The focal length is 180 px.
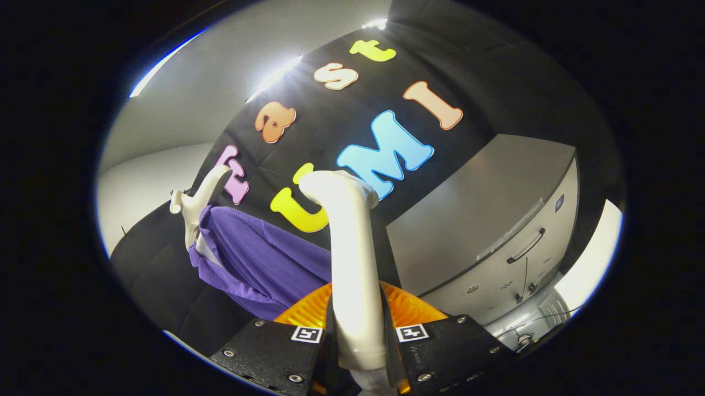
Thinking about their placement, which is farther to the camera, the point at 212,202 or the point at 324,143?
the point at 324,143

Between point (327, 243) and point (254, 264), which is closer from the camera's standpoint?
point (254, 264)

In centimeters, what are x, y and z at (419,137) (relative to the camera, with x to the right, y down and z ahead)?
(26.9, -34.2, 71.7)

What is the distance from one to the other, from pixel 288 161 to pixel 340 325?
863 millimetres

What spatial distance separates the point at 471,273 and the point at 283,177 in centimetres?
86.4

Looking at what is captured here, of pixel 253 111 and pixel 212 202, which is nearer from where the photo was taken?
pixel 212 202

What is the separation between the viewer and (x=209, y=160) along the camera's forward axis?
83.1cm

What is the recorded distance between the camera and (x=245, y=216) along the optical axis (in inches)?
12.48

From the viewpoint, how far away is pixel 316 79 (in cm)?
69.1

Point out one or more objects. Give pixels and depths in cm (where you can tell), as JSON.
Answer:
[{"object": "grey cabinet", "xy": [484, 220], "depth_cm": 30.5}, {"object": "garment steamer", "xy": [351, 258], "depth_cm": 11.9}, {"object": "purple garment", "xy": [259, 258], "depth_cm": 32.7}, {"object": "white hanger", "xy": [195, 203]}]

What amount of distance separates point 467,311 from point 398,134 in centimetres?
76.2

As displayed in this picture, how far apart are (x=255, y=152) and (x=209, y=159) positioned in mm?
419

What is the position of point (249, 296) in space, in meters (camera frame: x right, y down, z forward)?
(-0.261, 0.250, 0.320)

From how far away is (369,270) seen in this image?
4.54 inches

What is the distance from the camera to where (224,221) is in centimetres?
30.8

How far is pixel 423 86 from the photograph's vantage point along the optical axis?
0.64 metres

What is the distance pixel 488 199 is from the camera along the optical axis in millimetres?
333

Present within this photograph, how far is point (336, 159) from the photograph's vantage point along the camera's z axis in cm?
78.8
